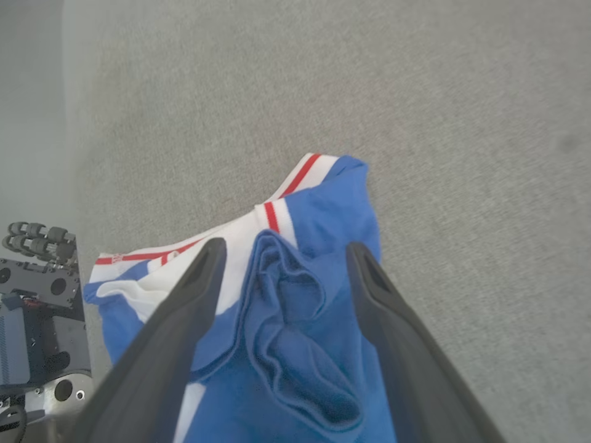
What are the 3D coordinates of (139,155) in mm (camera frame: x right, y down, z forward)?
(-125, -53, 235)

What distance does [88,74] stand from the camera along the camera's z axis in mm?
279

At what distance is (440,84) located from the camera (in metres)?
0.217

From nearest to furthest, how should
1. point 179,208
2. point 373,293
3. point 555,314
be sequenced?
point 373,293 < point 555,314 < point 179,208

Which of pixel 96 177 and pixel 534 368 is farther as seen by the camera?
pixel 96 177

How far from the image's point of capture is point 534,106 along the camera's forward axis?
207 mm

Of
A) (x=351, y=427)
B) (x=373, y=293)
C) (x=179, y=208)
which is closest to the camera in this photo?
(x=373, y=293)

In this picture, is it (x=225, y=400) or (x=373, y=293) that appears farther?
(x=225, y=400)

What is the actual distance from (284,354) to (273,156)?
13.0 cm

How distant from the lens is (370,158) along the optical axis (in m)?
0.200

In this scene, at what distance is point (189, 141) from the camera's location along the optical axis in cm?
22.8

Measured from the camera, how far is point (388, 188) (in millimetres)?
192

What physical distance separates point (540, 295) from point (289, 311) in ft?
0.437

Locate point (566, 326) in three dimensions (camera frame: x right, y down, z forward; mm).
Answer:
(137, 53, 160)

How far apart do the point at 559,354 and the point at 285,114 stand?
0.684ft

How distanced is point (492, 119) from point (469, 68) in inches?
1.79

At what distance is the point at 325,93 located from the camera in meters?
0.222

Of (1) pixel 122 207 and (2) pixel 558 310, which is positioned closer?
(2) pixel 558 310

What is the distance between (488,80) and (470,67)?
16 mm

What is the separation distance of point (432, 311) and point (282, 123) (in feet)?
0.499

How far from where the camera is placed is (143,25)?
11.15 inches

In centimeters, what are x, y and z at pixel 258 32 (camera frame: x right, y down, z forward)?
(-3.1, -16.1, 25.5)

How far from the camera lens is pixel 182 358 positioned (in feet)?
0.235
